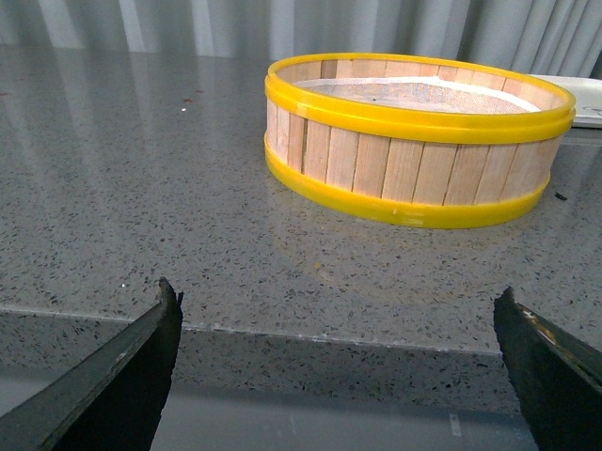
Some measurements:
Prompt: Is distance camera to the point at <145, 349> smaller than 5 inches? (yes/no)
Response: Yes

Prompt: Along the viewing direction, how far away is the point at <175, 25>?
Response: About 28.2 inches

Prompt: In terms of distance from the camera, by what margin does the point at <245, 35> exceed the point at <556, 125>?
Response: About 20.0 inches

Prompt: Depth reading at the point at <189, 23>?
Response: About 28.1 inches

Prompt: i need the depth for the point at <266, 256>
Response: About 7.6 inches

